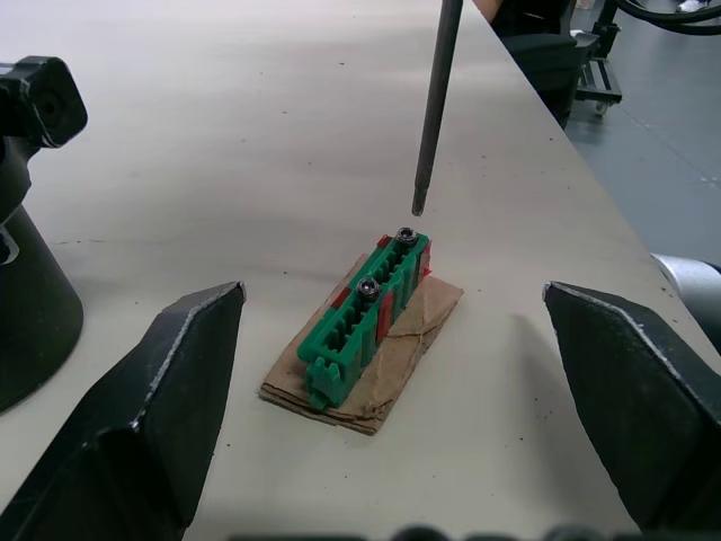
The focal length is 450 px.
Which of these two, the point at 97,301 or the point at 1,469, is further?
the point at 97,301

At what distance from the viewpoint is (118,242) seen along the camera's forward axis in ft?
0.431

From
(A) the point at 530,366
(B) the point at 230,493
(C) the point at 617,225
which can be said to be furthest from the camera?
(C) the point at 617,225

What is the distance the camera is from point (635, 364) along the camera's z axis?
2.69 inches

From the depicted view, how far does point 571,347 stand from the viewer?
0.295 ft

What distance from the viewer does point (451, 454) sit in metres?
0.087

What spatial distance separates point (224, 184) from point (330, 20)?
0.212 meters

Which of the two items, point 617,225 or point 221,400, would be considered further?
point 617,225

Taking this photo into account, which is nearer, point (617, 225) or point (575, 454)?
point (575, 454)

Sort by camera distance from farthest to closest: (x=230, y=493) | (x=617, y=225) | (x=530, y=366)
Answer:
(x=617, y=225) → (x=530, y=366) → (x=230, y=493)

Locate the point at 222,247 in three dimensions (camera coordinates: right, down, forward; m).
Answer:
(-0.041, -0.006, 0.131)

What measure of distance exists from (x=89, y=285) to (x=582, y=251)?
5.53 inches

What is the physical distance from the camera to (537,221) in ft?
0.468

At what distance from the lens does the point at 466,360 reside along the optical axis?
0.103 m

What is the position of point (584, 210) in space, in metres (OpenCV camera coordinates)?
(0.075, -0.019, 0.148)

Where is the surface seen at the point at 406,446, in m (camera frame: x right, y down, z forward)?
(0.009, 0.036, 0.088)

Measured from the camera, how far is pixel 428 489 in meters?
0.082

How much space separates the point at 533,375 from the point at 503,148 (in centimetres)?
10.9

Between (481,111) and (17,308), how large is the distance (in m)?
0.189

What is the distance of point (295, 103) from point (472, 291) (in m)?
0.134

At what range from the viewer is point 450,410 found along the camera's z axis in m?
0.094

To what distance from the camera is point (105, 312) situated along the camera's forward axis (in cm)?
11.2

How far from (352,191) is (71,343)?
0.307 feet
